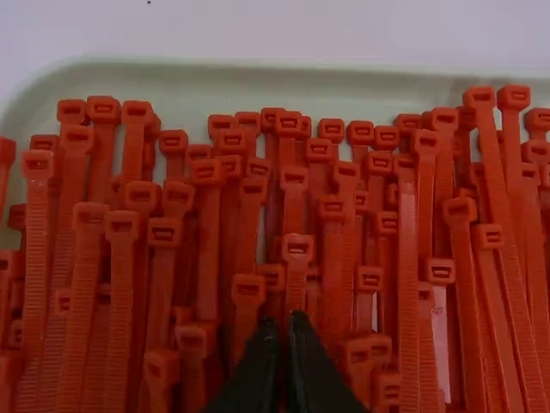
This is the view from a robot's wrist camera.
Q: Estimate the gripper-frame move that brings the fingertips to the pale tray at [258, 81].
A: 0.9 centimetres left, 6.1 centimetres up and 6.3 centimetres forward
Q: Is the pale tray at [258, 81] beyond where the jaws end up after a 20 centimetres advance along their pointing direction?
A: No
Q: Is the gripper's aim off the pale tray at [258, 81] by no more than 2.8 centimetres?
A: No
